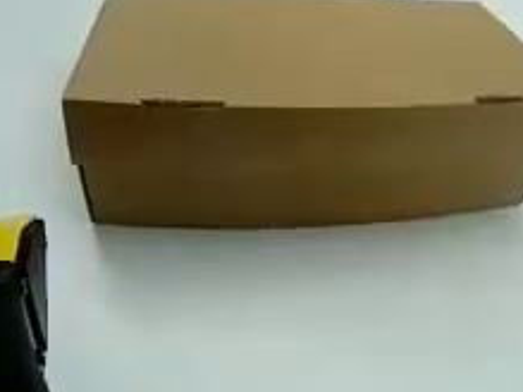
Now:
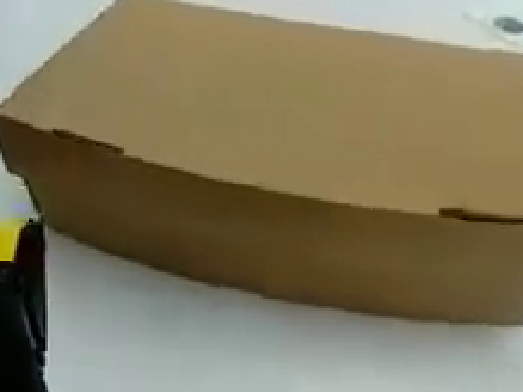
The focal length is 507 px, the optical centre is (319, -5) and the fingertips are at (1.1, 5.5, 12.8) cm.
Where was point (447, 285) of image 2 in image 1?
[467, 173]
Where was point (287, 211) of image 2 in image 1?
[352, 125]
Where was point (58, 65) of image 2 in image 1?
[94, 51]
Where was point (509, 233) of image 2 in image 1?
[516, 111]
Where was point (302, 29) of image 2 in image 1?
out of view
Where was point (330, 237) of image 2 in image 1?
[381, 145]
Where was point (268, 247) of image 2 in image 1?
[331, 169]
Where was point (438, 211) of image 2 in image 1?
[473, 99]
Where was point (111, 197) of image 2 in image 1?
[187, 159]
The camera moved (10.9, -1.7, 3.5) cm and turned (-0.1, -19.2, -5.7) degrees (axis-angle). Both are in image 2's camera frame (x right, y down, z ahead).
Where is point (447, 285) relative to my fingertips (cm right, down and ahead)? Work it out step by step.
In image 1: (467, 173)
Lens distortion: large, but it has little effect on this depth
Corrected for the turn = (467, 173) rotated by (0.1, 19.2, 5.7) degrees = (656, 228)
Shift in x = 656 - 447 = 209 px
Pixels from centre = 656 - 319 = 337 px
Depth = (focal length * move right - pixels from centre * move ahead) / shift = (507 * 10.9 - 337 * 3.5) / 209 = (5526.3 - 1179.5) / 209 = 4346.8 / 209 = 20.8 cm
Right of the camera: about 6.1 cm
Down from the camera: about 13.9 cm
From the fingertips = (right, down, depth) - fingertips = (6.1, 13.9, 20.8) - (1.1, 5.5, 12.8) = (5.0, 8.4, 8.0) cm
Between the fingers? no
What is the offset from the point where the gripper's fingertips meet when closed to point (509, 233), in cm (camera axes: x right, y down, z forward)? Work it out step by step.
In image 1: (516, 111)
Lens distortion: large, but it has little effect on this depth
Corrected for the turn = (516, 111) rotated by (0.1, 19.2, 5.7) degrees = (733, 168)
Shift in x = 733 - 509 = 224 px
Pixels from centre = 733 - 319 = 414 px
Depth = (focal length * move right - pixels from centre * move ahead) / shift = (507 * 10.9 - 414 * 3.5) / 224 = (5526.3 - 1449) / 224 = 4077.3 / 224 = 18.2 cm
Right of the camera: about 7.9 cm
Down from the camera: about 9.8 cm
From the fingertips = (right, down, depth) - fingertips = (7.9, 9.8, 18.2) - (1.1, 5.5, 12.8) = (6.8, 4.3, 5.4) cm
Between the fingers? no
